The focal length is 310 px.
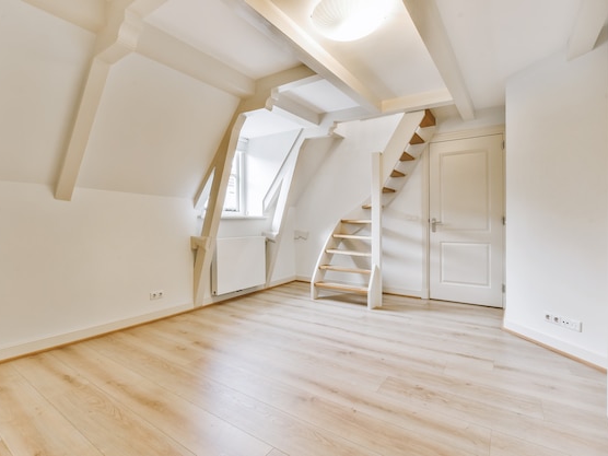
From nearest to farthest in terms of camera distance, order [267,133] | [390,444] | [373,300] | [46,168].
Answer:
[390,444] < [46,168] < [373,300] < [267,133]

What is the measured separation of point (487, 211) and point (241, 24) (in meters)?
3.19

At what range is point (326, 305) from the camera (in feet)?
12.0

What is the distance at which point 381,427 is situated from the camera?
59.8 inches

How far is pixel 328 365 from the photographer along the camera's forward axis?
2.15 metres

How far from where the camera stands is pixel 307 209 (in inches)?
195

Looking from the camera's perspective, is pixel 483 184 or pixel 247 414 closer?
pixel 247 414

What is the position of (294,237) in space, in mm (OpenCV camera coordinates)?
(-162, 162, 5092)

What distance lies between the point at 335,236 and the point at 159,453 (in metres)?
3.16

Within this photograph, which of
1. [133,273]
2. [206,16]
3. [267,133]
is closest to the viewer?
[206,16]

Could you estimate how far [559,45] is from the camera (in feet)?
7.53

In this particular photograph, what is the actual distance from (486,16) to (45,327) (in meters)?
3.76

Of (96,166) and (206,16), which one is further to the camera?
(96,166)

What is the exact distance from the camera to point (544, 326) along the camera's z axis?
8.34 ft

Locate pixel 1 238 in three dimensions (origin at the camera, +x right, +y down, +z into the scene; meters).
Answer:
(-2.16, 0.08, 2.12)

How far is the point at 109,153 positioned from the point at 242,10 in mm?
1587

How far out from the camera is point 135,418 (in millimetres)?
1539

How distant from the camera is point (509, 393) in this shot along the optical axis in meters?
1.84

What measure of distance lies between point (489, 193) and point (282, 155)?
8.47 ft

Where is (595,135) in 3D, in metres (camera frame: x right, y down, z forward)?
(1.98, -0.63, 2.20)

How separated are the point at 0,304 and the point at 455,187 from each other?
4426mm

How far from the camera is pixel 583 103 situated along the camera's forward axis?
2260 millimetres

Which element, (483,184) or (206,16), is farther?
(483,184)
